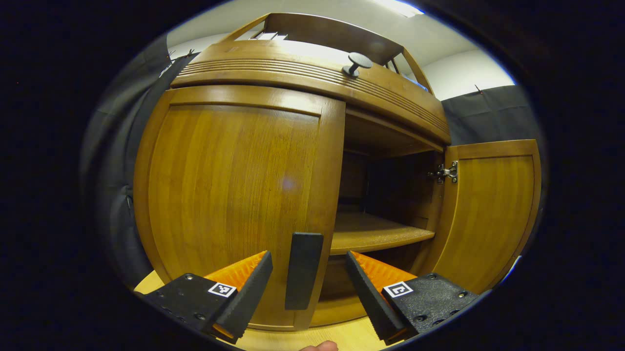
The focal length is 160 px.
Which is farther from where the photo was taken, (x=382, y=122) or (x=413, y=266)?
(x=413, y=266)

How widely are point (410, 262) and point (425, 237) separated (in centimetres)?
11.9

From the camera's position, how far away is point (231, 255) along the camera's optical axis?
0.159 metres

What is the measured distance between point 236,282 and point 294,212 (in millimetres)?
114

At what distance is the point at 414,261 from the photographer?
29.0 cm

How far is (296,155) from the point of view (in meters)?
0.176

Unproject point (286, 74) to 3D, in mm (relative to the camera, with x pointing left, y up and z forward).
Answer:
(32, 158, 165)

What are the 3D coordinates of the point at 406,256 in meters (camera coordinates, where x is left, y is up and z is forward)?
(-0.270, -0.253, 0.325)

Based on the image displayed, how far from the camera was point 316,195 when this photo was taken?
0.185 m

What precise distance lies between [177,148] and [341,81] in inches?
9.54

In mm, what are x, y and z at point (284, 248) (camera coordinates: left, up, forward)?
(33, -102, 178)

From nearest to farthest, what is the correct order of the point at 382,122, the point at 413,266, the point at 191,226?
the point at 191,226, the point at 382,122, the point at 413,266

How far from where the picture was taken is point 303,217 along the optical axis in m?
0.182

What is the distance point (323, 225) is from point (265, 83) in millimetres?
222

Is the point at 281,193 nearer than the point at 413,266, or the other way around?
the point at 281,193

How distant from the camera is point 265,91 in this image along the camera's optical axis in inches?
6.18

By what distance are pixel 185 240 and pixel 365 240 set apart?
11.79 inches

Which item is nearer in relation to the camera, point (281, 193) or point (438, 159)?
point (281, 193)

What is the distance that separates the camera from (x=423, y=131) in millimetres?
229

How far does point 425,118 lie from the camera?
22.6 cm

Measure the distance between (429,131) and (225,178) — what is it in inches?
13.65

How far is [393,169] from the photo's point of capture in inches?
17.96

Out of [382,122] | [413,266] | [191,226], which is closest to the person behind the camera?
[191,226]
